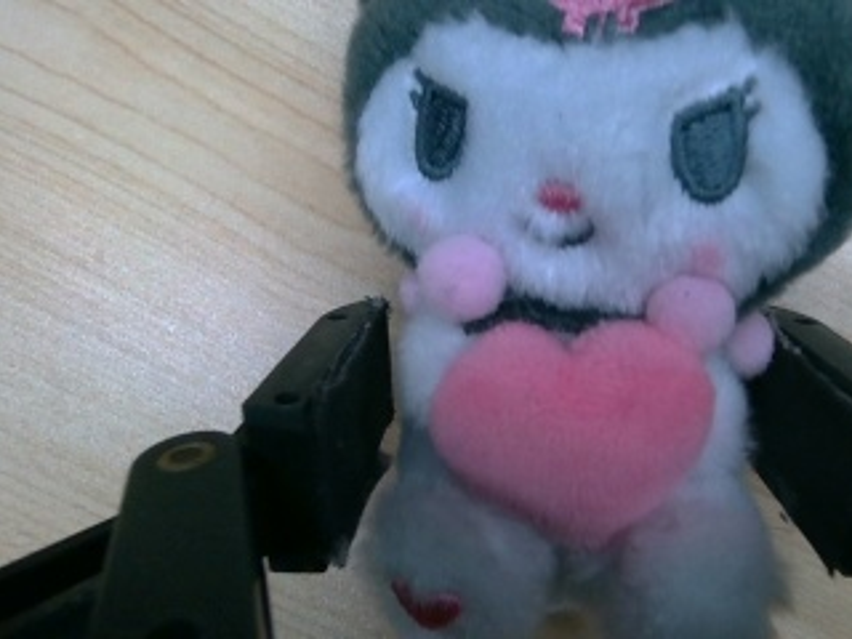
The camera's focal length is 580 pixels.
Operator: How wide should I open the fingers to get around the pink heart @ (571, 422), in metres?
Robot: 0.028 metres
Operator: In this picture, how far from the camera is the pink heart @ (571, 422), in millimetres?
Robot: 62 millimetres
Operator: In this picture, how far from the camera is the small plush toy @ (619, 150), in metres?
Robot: 0.063 metres
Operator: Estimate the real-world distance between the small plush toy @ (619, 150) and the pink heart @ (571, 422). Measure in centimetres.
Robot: 3.0 centimetres
